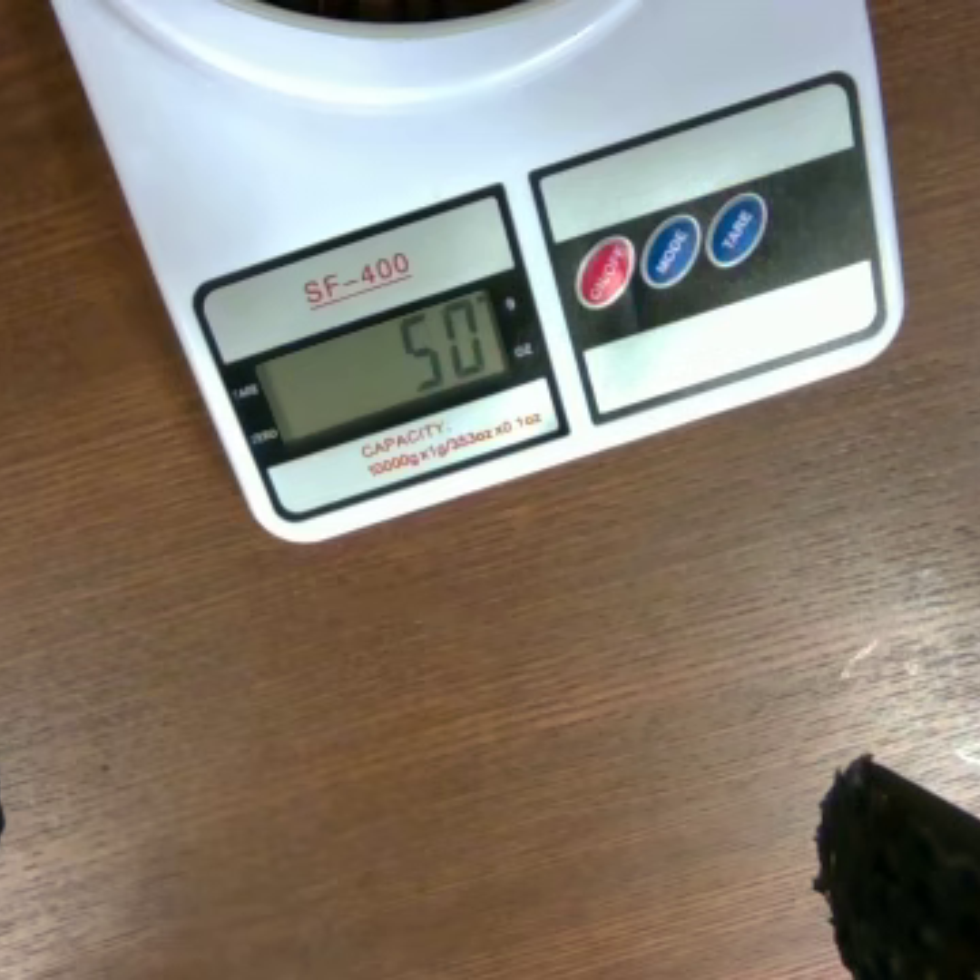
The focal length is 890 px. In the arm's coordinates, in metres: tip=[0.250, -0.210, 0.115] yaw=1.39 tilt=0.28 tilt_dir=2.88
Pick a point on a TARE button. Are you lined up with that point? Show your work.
TARE button: pixel (608, 262)
Spot straight below the gripper: (411, 538)
Gap right in the image ≈ 0.041 m
Gap up in the image ≈ 0.064 m
Image right, in the arm's axes = (cos(yaw), sin(yaw)) = (cos(1.39), sin(1.39)) = (0.180, 0.984)
Image up, in the arm's axes = (-sin(yaw), cos(yaw)) = (-0.984, 0.180)
Move = gap right * image right + gap up * image up = 0.041 * (0.180, 0.984) + 0.064 * (-0.984, 0.180) = (-0.056, 0.052) m
New position = tip + move = (0.250, -0.210) + (-0.056, 0.052) = (0.194, -0.158) m
Distance to move = sqrt((-0.056)^2 + 0.052^2) = 0.076 m
Lined up (within 0.02 m)? 0.076 >= 0.02, so no
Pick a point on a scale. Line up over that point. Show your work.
Scale: pixel (518, 221)
Spot straight below the gripper: (411, 538)
Gap right in the image ≈ 0.021 m
Gap up in the image ≈ 0.072 m
Image right, in the arm's axes = (cos(yaw), sin(yaw)) = (cos(1.39), sin(1.39)) = (0.180, 0.984)
Image up, in the arm's axes = (-sin(yaw), cos(yaw)) = (-0.984, 0.180)
Move = gap right * image right + gap up * image up = 0.021 * (0.180, 0.984) + 0.072 * (-0.984, 0.180) = (-0.067, 0.034) m
New position = tip + move = (0.250, -0.210) + (-0.067, 0.034) = (0.183, -0.176) m
Distance to move = sqrt((-0.067)^2 + 0.034^2) = 0.075 m
Lined up before moving (within 0.02 m)? 0.075 >= 0.02, so no
